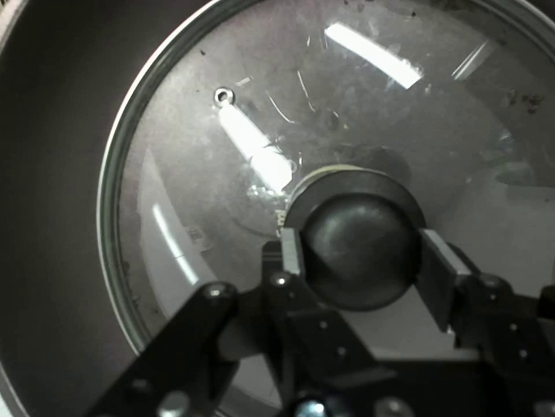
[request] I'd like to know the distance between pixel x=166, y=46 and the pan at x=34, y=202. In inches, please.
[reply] Around 4.0 in
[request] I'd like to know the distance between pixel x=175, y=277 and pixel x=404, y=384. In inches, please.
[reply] Around 6.9 in
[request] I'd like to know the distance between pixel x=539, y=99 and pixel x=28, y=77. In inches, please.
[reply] Around 9.2 in
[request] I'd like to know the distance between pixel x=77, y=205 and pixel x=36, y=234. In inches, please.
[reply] Around 1.0 in
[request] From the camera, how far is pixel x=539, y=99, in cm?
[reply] Around 20.2 cm
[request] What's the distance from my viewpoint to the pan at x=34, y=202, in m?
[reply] Around 0.206 m
